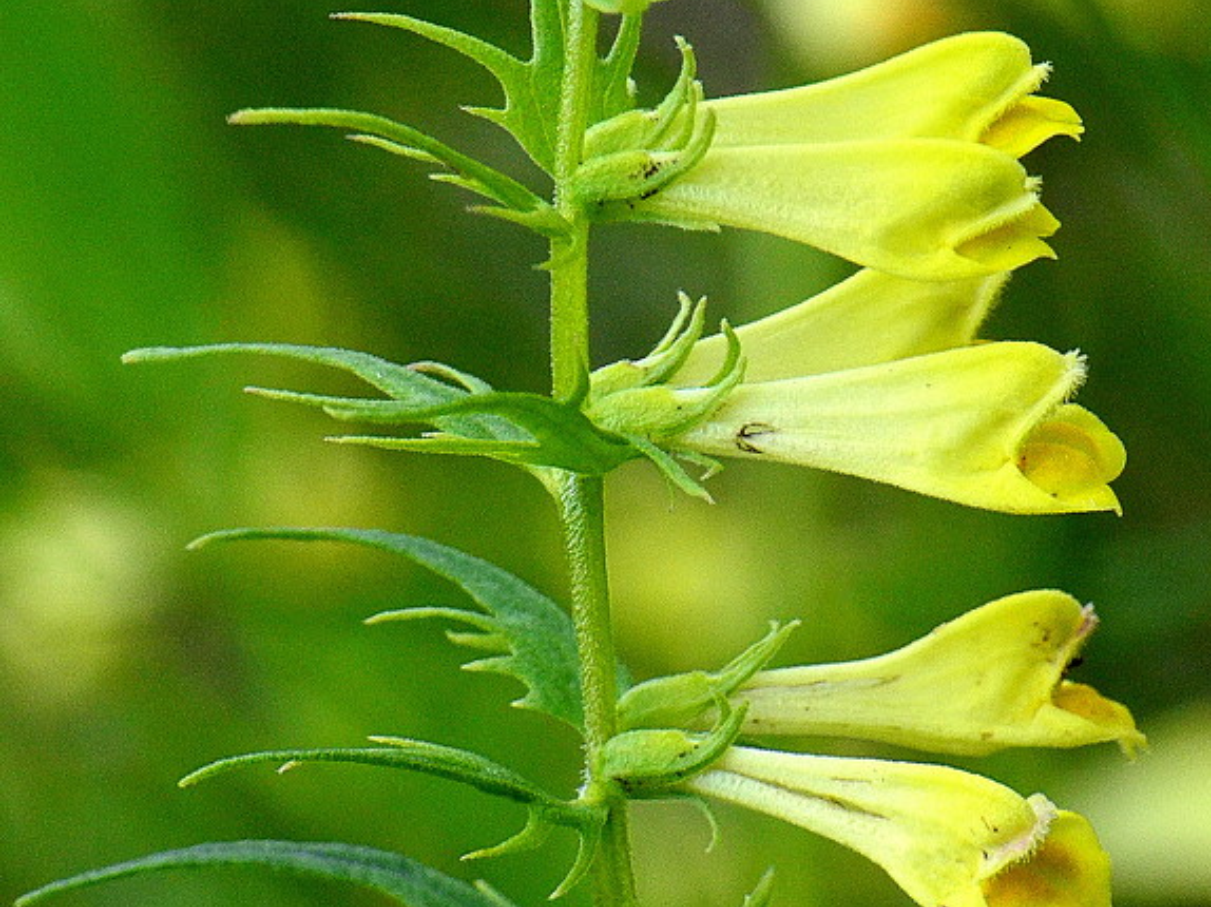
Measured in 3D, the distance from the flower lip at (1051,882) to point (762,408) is 19 millimetres.
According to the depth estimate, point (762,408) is 101 millimetres from the camera.
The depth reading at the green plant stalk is 89 millimetres.
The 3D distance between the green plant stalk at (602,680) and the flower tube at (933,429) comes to 14 millimetres.
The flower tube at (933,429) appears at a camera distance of 96 millimetres.
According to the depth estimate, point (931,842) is 95 millimetres from the camera.
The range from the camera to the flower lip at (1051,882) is 93 millimetres.
